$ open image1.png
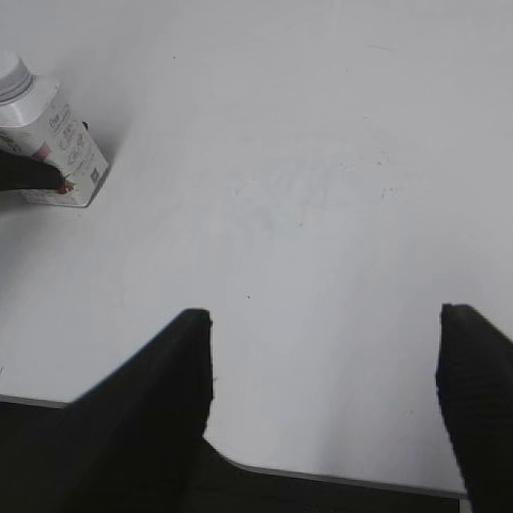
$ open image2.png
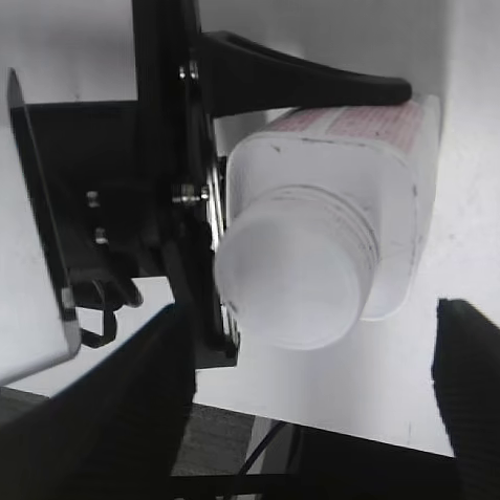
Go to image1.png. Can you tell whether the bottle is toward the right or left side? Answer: Left
